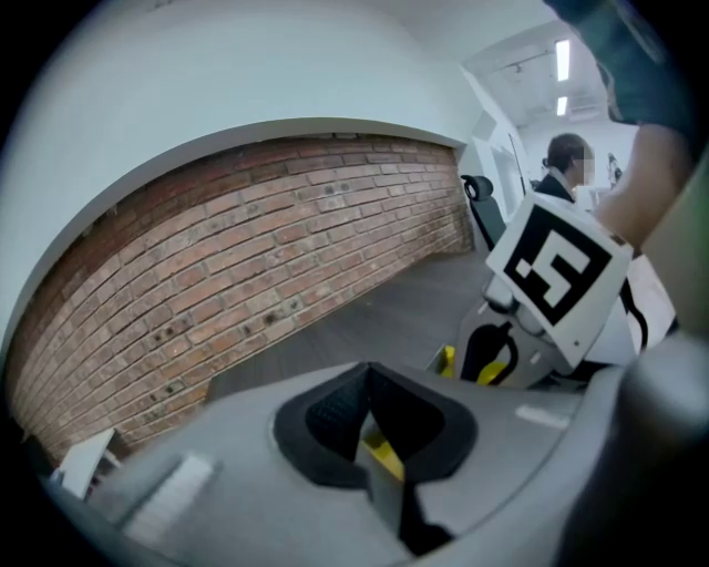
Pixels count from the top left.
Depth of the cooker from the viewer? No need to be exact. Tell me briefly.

I don't see a cooker.

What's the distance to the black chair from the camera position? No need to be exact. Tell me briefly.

The depth is 0.72 meters.

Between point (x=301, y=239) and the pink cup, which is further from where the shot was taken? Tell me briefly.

I can't tell, because I don't see any pink cup.

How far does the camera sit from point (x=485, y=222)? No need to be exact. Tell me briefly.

About 0.72 meters from the camera.

